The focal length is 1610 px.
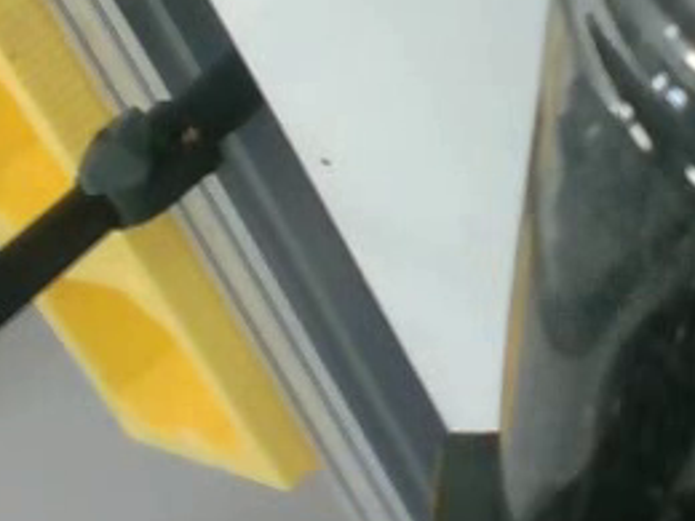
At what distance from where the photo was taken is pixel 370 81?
19.44 inches

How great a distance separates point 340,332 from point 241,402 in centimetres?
7.1

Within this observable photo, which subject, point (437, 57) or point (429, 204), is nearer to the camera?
point (437, 57)

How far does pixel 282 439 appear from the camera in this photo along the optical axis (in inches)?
31.96

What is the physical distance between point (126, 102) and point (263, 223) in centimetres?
7.9

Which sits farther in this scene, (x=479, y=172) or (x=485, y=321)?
(x=485, y=321)

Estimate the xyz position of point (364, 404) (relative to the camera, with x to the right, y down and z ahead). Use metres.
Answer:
(0.008, 0.069, 0.773)

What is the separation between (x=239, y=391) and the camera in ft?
2.604

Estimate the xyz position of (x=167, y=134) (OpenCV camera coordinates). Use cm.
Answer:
(-6.4, -4.5, 57.6)

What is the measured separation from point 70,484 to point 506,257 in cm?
90.6

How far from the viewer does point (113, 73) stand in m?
0.701

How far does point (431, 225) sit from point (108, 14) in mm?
214

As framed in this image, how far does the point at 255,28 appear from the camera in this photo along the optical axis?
0.516 meters

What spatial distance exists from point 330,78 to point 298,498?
0.683 m

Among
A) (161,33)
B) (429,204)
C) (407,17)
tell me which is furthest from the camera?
(161,33)

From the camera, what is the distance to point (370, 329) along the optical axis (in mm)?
766

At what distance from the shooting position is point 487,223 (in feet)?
1.653

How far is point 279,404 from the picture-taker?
804 mm

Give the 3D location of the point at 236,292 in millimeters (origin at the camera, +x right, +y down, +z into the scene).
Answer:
(-52, 15, 761)

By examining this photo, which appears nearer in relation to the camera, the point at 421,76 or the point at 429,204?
the point at 421,76

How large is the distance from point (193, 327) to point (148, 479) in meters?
0.539

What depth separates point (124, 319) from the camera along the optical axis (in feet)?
2.866

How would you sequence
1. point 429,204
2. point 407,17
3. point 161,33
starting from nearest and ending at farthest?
point 407,17
point 429,204
point 161,33
